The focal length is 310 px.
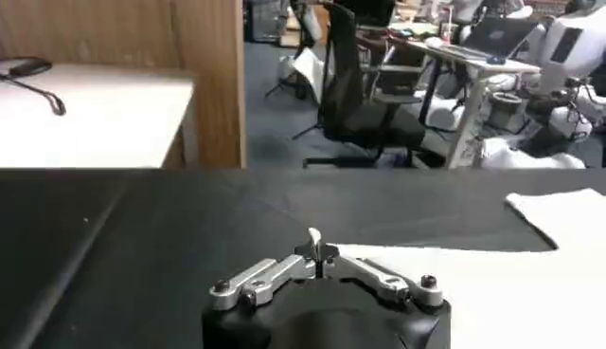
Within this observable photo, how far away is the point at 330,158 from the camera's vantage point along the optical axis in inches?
87.09

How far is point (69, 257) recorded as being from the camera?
0.31m

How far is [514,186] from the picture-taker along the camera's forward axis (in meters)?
0.50

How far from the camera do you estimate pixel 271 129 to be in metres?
2.64

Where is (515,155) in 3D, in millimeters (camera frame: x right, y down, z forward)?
(1283, -118, 1854)

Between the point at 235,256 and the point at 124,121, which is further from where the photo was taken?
the point at 124,121

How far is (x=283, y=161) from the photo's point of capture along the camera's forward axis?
7.223 ft

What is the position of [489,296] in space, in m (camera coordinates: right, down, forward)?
(0.190, 0.122, 0.313)

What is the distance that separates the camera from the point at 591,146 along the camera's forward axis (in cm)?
213.7

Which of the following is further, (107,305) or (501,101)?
(501,101)

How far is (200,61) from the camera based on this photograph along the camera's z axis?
969 mm

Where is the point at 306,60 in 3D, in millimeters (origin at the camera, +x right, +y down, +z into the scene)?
(57, -1181, 3223)

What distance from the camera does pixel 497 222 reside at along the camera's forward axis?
1.366ft

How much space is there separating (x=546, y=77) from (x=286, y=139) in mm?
1671

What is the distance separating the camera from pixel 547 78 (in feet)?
5.47

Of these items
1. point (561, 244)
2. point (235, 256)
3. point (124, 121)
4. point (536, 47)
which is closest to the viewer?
point (235, 256)

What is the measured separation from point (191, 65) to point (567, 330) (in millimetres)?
1087

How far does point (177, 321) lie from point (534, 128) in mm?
2531

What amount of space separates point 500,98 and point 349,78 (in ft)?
7.37

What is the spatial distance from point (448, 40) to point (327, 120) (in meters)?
0.97

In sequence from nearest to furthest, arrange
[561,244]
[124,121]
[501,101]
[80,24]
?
1. [561,244]
2. [124,121]
3. [80,24]
4. [501,101]

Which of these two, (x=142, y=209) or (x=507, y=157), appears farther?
(x=507, y=157)

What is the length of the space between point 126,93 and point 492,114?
3.29 metres
